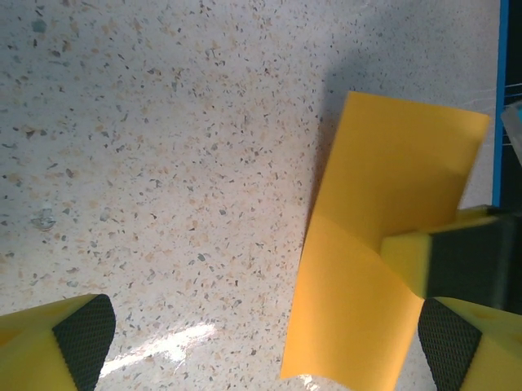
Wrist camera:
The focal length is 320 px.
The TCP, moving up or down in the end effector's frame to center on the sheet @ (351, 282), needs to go 7.2 cm down.
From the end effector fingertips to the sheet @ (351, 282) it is 13.0 cm.
